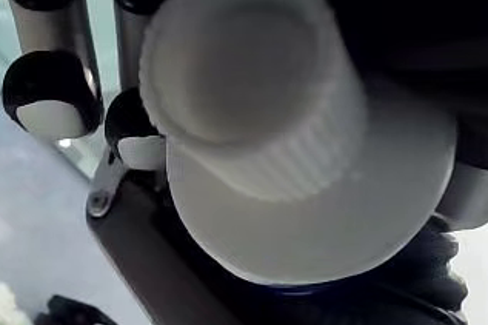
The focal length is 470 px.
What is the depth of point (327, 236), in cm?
7.1
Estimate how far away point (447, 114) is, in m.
0.067
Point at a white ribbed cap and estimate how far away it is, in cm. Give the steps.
Pixel: (251, 87)
Edge pixels: (156, 125), (344, 47)
Apparent span = sqrt((344 - 156)^2 + (125 - 47)^2) = 204 px
Real span: about 2.5 cm
Depth = focal length * real span / apparent span = 470 * 2.5 / 204 = 5.8 cm
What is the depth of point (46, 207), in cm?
57.8
